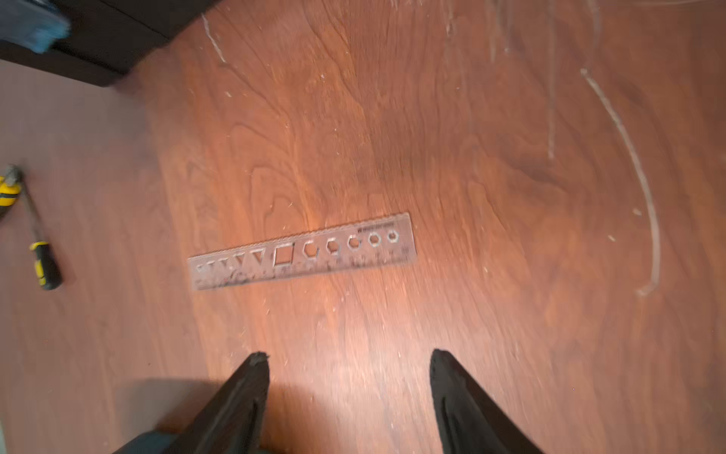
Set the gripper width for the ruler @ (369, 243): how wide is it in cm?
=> 3.0
